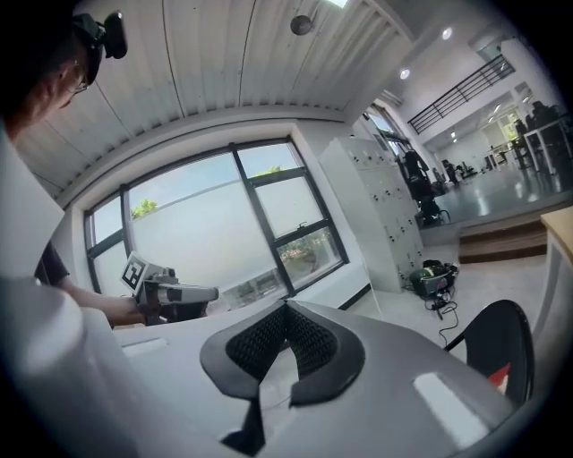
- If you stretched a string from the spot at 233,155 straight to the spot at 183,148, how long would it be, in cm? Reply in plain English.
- The distance is about 68cm.
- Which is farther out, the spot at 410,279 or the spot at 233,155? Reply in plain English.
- My answer is the spot at 233,155.
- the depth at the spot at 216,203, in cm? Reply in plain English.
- It's roughly 155cm from the lens.
